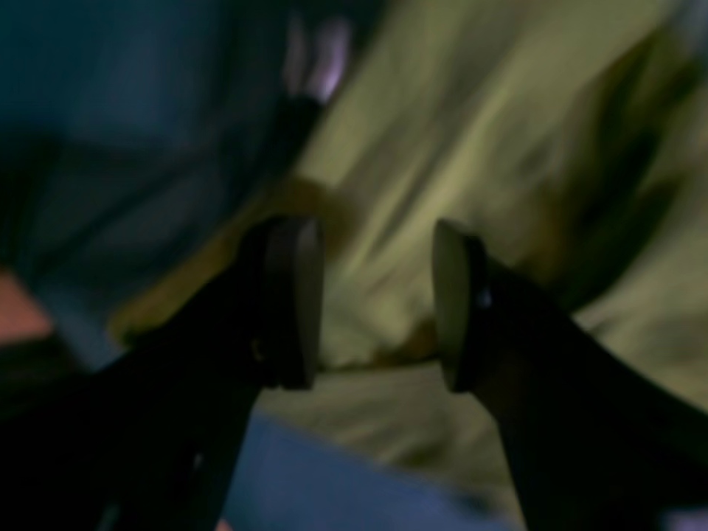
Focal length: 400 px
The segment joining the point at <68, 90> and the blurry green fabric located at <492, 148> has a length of 17.4 centimeters.
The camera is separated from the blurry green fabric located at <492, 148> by 16.5 centimeters.
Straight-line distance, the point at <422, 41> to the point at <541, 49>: 4.9 centimeters.
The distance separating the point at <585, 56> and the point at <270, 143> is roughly 13.5 centimeters.
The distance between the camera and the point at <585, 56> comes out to 16.2 centimeters.
